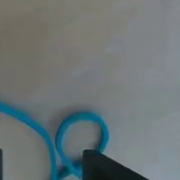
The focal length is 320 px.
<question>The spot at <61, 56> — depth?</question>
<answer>approximately 0.126 m</answer>
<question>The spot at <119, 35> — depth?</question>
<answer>approximately 0.129 m</answer>
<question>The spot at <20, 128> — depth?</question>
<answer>approximately 0.132 m</answer>
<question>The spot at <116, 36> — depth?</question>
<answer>approximately 0.129 m</answer>
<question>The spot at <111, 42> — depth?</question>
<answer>approximately 0.129 m</answer>
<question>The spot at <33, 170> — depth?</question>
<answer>approximately 0.140 m</answer>
